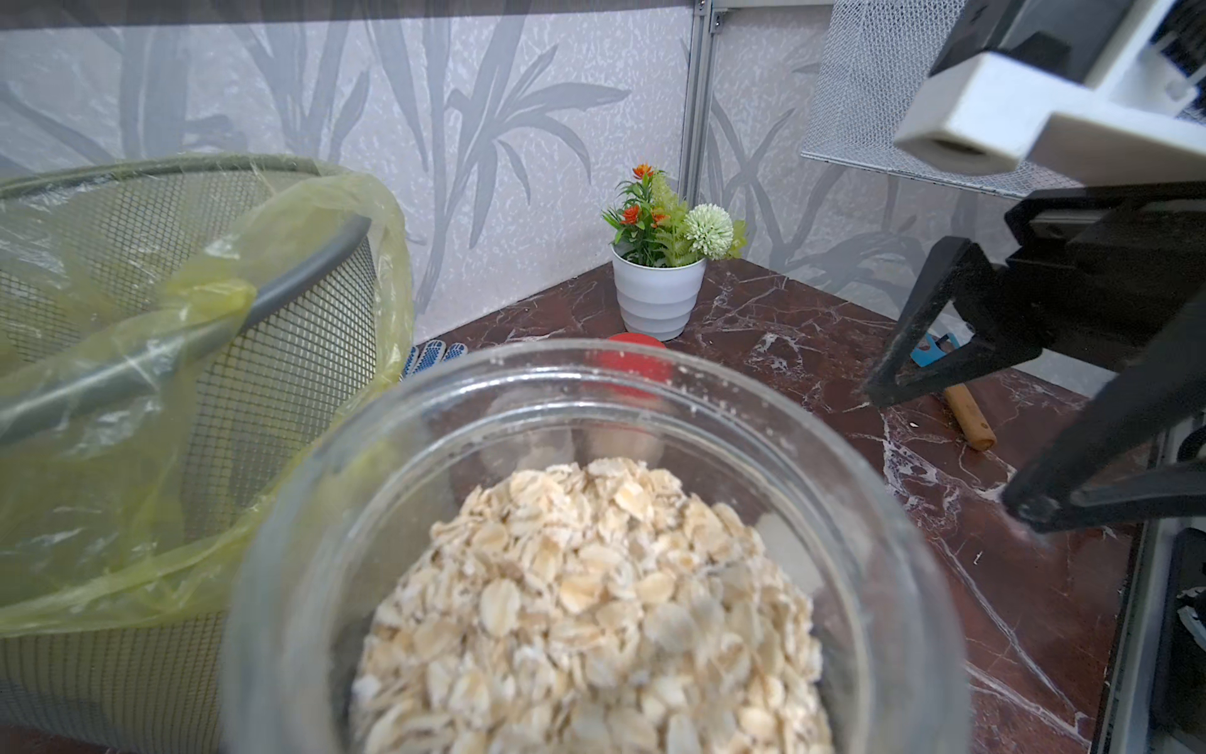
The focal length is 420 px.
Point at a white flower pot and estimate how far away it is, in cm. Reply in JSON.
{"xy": [655, 291], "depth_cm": 53.6}
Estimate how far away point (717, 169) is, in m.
0.826
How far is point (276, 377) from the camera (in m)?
0.157
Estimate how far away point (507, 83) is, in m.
0.571
